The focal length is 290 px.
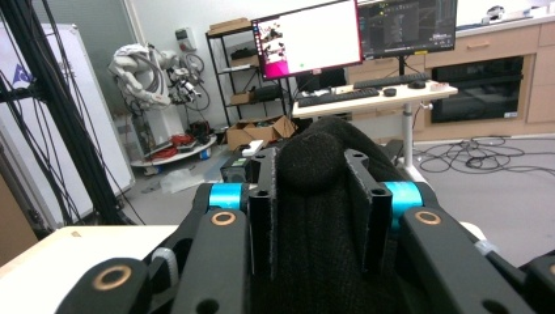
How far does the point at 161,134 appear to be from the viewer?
321.0 cm

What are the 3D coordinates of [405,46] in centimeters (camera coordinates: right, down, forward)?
(75.9, -65.6, 168.5)

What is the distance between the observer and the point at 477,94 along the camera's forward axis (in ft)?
7.488

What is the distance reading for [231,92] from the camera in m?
3.564

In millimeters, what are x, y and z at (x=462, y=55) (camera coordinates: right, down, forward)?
(1449, -791, 2211)

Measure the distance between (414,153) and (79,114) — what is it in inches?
89.67

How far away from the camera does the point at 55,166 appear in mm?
1238

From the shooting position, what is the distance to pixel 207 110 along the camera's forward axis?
364.5 centimetres

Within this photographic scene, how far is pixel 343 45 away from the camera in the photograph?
1675 millimetres

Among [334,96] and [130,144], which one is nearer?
[334,96]

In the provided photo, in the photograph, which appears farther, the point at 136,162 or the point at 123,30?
the point at 123,30

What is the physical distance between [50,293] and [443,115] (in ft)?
8.858

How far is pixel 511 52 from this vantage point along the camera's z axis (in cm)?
210.0

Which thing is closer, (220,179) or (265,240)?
(265,240)

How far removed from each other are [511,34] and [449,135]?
82.8 cm

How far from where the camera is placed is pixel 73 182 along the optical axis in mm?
1899

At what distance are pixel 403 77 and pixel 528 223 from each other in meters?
0.993

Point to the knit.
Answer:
(314, 196)
